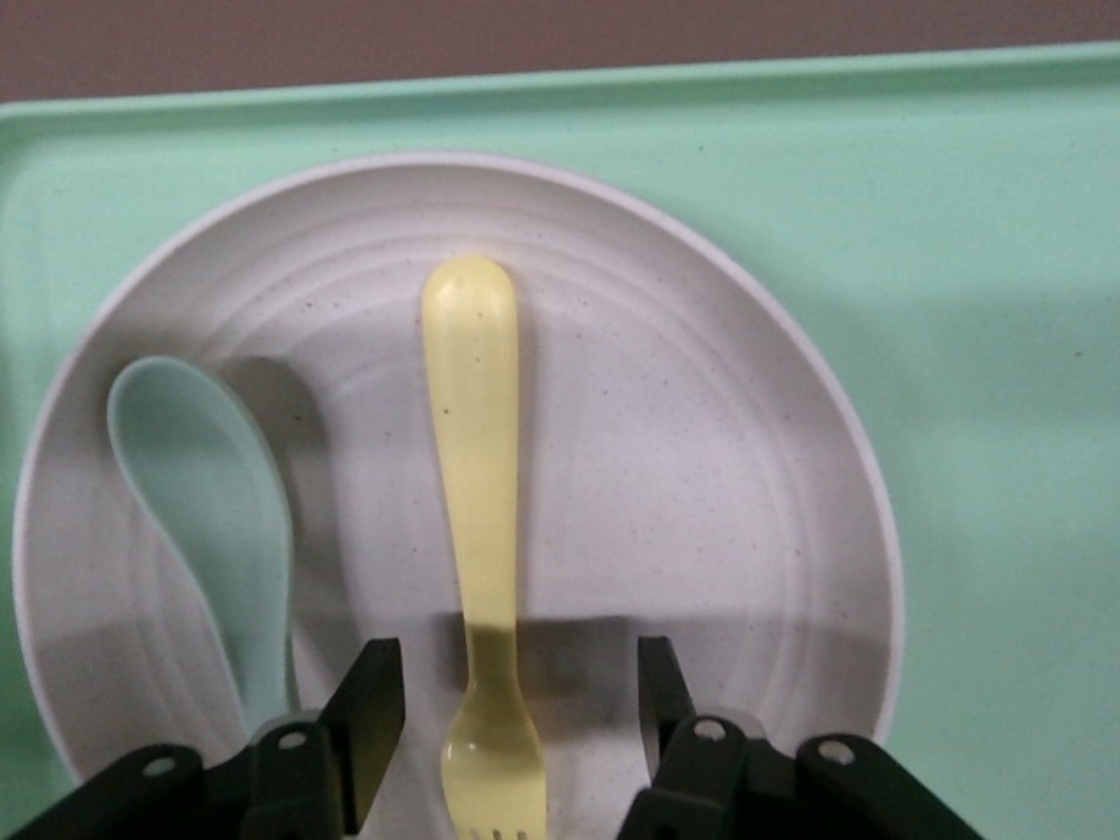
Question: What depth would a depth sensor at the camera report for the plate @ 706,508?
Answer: 6.3 in

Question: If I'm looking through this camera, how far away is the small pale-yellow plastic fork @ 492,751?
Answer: 6.4 in

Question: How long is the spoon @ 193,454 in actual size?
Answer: 3.0 in

